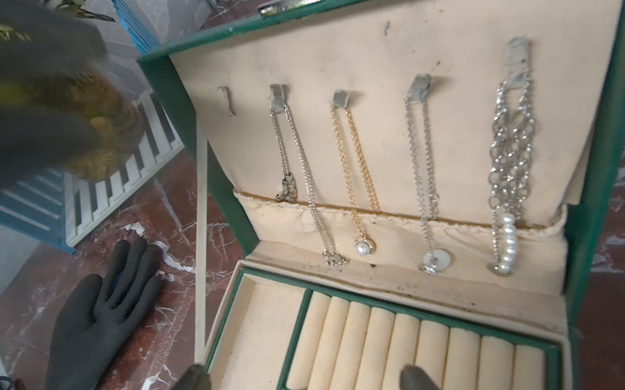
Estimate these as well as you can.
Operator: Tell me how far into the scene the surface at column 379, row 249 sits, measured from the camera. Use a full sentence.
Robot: Looking through the camera, the surface at column 379, row 249 is about 23.0 cm away.
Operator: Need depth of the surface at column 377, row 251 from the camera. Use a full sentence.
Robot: The surface at column 377, row 251 lies at roughly 23.2 cm from the camera.
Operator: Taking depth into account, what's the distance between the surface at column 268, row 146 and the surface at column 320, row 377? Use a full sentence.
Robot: The estimated distance from the surface at column 320, row 377 to the surface at column 268, row 146 is 14.9 cm.
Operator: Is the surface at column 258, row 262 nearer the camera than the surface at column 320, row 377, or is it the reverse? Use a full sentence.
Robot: Comparing the surface at column 258, row 262 and the surface at column 320, row 377, the smaller distance from the camera belongs to the surface at column 320, row 377.
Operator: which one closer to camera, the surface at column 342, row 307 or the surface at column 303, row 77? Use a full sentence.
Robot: The surface at column 342, row 307 and the surface at column 303, row 77 differ in depth, and the closer of them is the surface at column 303, row 77.
